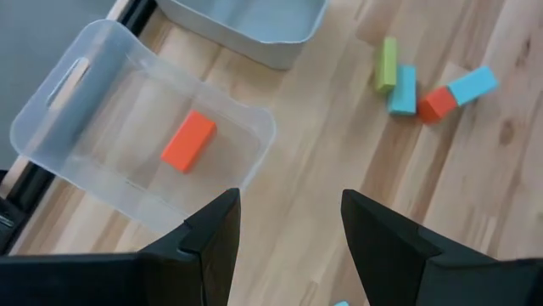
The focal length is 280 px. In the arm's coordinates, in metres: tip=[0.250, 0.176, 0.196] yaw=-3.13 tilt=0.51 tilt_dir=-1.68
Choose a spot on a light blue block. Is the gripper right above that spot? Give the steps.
Light blue block: at (473, 85)
Where the gripper would land: (270, 200)
Gap right in the picture ≈ 0.248 m
Gap up in the picture ≈ 0.138 m
Picture right, in the arm's axes = (cos(yaw), sin(yaw)) = (cos(-3.13), sin(-3.13)) = (-1.000, -0.012)
Picture up, in the arm's axes = (-sin(yaw), cos(yaw)) = (0.012, -1.000)
Move = gap right × picture right + gap up × picture up = 0.248 × (-1.000, -0.012) + 0.138 × (0.012, -1.000) = (-0.246, -0.141) m
Goal = tip + move = (0.250, 0.176) + (-0.246, -0.141) = (0.004, 0.035) m
Distance to move = √((-0.246)² + (-0.141)²) = 0.284 m
Lined up (within 0.02 m)? 0.284 ≥ 0.02, so no
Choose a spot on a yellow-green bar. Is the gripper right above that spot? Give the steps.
Yellow-green bar: at (387, 59)
Where the gripper would land: (270, 200)
Gap right in the picture ≈ 0.137 m
Gap up in the picture ≈ 0.164 m
Picture right, in the arm's axes = (cos(yaw), sin(yaw)) = (cos(-3.13), sin(-3.13)) = (-1.000, -0.012)
Picture up, in the arm's axes = (-sin(yaw), cos(yaw)) = (0.012, -1.000)
Move = gap right × picture right + gap up × picture up = 0.137 × (-1.000, -0.012) + 0.164 × (0.012, -1.000) = (-0.135, -0.166) m
Goal = tip + move = (0.250, 0.176) + (-0.135, -0.166) = (0.115, 0.010) m
Distance to move = √((-0.135)² + (-0.166)²) = 0.214 m
Lined up (within 0.02 m)? 0.214 ≥ 0.02, so no
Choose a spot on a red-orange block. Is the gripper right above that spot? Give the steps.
Red-orange block: at (197, 131)
Where the gripper would land: (270, 200)
Gap right in the picture ≈ -0.078 m
Gap up in the picture ≈ 0.071 m
Picture right, in the arm's axes = (cos(yaw), sin(yaw)) = (cos(-3.13), sin(-3.13)) = (-1.000, -0.012)
Picture up, in the arm's axes = (-sin(yaw), cos(yaw)) = (0.012, -1.000)
Move = gap right × picture right + gap up × picture up = -0.078 × (-1.000, -0.012) + 0.071 × (0.012, -1.000) = (0.079, -0.070) m
Goal = tip + move = (0.250, 0.176) + (0.079, -0.070) = (0.329, 0.106) m
Distance to move = √(0.079² + (-0.070)²) = 0.106 m
Lined up (within 0.02 m)? 0.106 ≥ 0.02, so no
